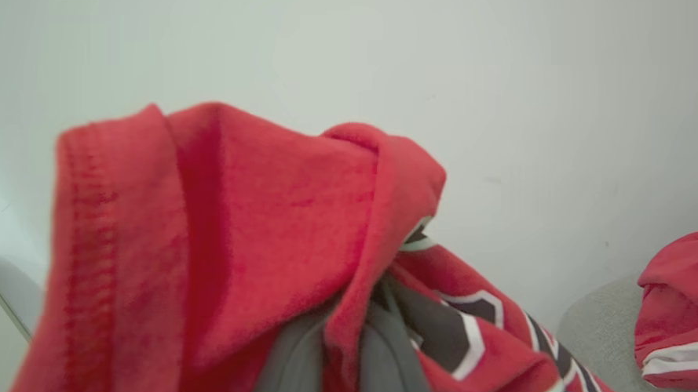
Quick one: depth of pixel (20,298), in m?
As far as I can tell, pixel (20,298) is 1.000 m from the camera.
How far does the camera sit from pixel (559,55), in m?
The depth of pixel (559,55) is 0.580 m.
Work out how far pixel (20,298) is from pixel (670,386). Measure in m.
As the crow flies, pixel (20,298) to pixel (670,386) is 1.360 m.
Is pixel (648,113) at a shallower depth than pixel (670,386)?
No.
